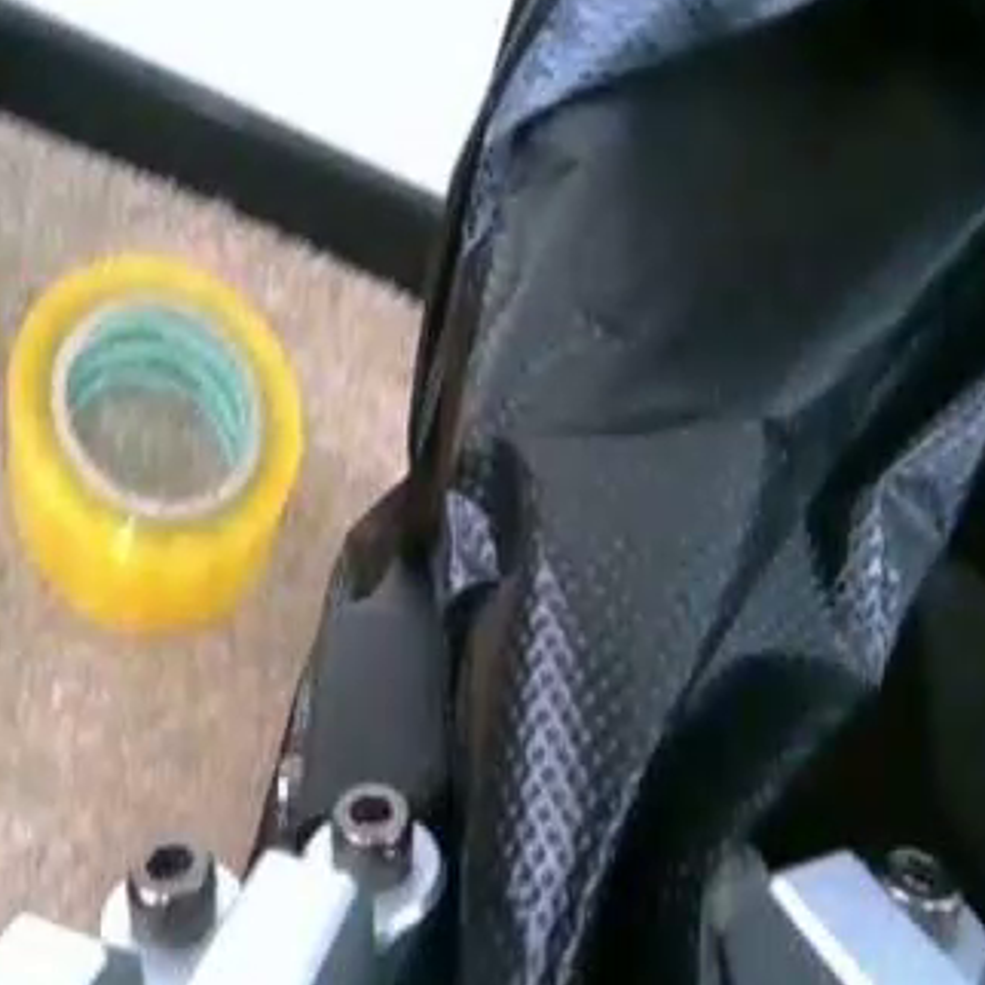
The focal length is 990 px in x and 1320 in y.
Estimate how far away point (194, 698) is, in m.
0.399
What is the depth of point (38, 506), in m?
0.377
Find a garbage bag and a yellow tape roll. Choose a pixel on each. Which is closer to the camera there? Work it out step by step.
Garbage bag: at (799, 68), depth ≈ 11.6 cm
Yellow tape roll: at (139, 558), depth ≈ 37.5 cm
Depths: 11.6 < 37.5
Closer: garbage bag
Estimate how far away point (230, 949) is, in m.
0.078
